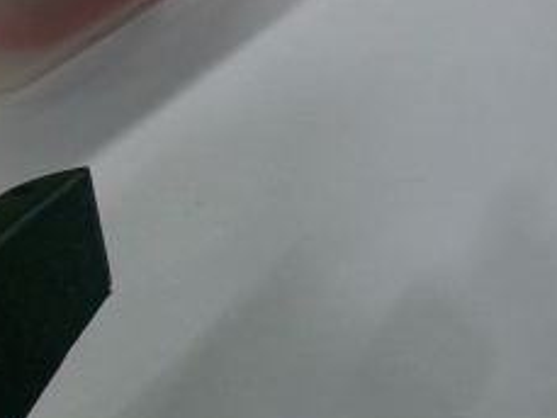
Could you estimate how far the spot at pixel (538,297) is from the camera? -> 4.8in
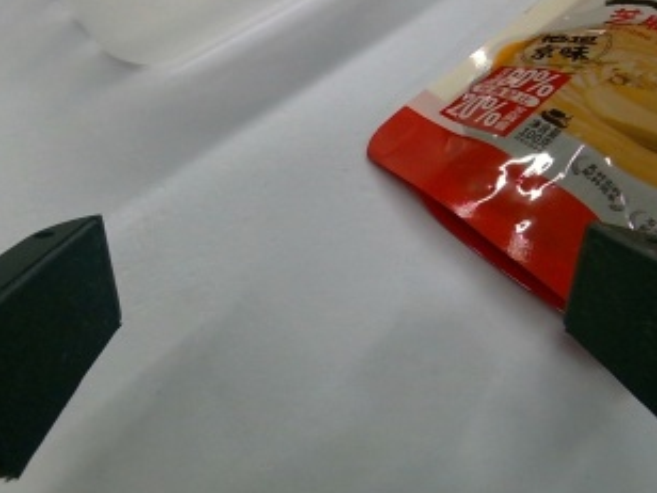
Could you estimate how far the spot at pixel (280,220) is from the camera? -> 5.3in
